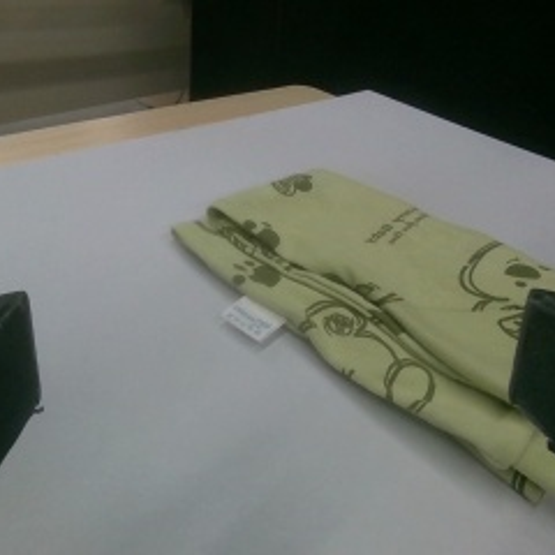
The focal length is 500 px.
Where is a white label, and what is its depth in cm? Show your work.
Pixel: (248, 317)
Opposite edges: (230, 305), (274, 332)
Span in the image = sqrt((274 - 230)**2 + (332 - 305)**2) = 52 px
Physical span ~ 2.6 cm
Distance = focal length * physical span / span in the image = 500 * 2.6 / 52 = 25.0 cm
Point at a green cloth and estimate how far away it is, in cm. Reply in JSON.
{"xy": [389, 283], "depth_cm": 25.5}
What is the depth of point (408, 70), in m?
0.859
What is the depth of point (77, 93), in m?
1.494
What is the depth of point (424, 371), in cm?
22.1
